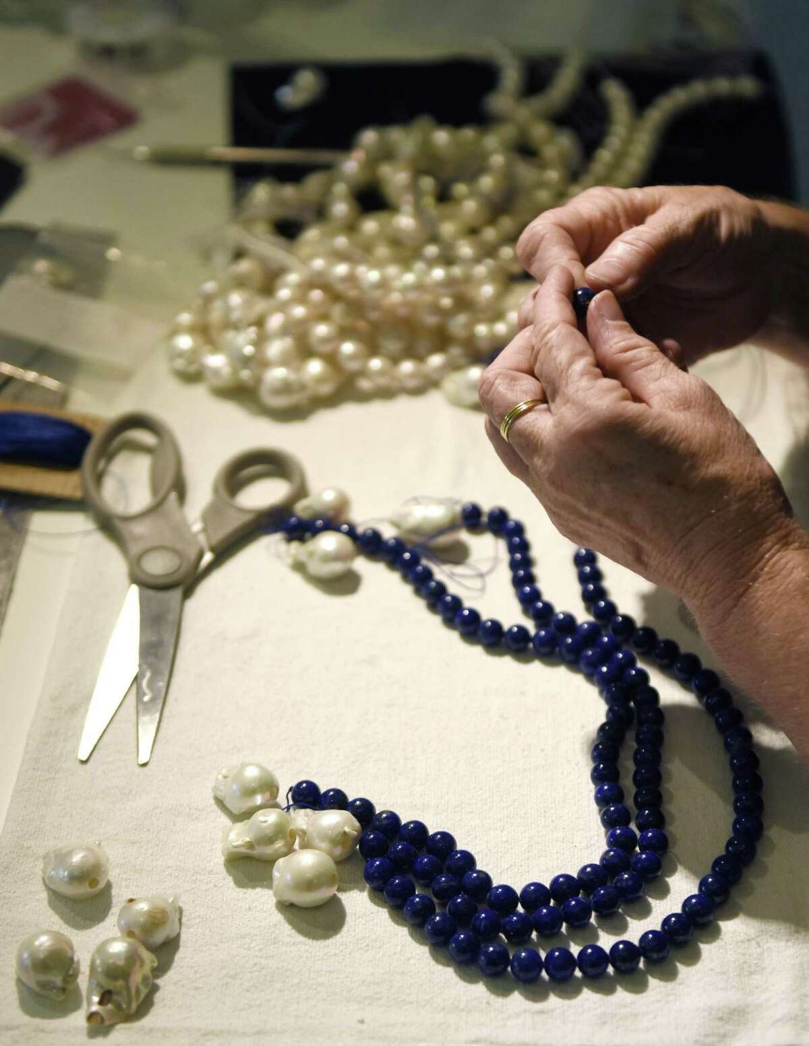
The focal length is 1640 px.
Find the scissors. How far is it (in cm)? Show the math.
Position in the image: (166, 562)
Edges: (85, 760), (236, 455)
Apparent span = sqrt((236 - 85)**2 + (760 - 455)**2) = 340 px
True span ~ 14.5 cm
Depth = focal length * true span / apparent span = 1640 * 14.5 / 340 = 69.9 cm
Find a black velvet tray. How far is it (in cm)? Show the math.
Position in the image: (460, 93)
Edges: (234, 97), (783, 122)
Apparent span = sqrt((783 - 234)**2 + (122 - 97)**2) = 550 px
True span ~ 32.3 cm
Depth = focal length * true span / apparent span = 1640 * 32.3 / 550 = 96.3 cm
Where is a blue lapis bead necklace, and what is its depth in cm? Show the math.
Position in the image: (630, 849)
Edges: (505, 510), (588, 975)
Apparent span = sqrt((588 - 505)**2 + (975 - 510)**2) = 472 px
True span ~ 17.7 cm
Depth = focal length * true span / apparent span = 1640 * 17.7 / 472 = 61.5 cm
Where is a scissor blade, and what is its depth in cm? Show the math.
Position in the image: (156, 660)
Edges: (141, 765), (164, 589)
Apparent span = sqrt((164 - 141)**2 + (765 - 589)**2) = 177 px
True span ~ 7.2 cm
Depth = focal length * true span / apparent span = 1640 * 7.2 / 177 = 66.7 cm
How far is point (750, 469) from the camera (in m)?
0.59
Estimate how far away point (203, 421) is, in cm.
78.7
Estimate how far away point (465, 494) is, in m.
0.75
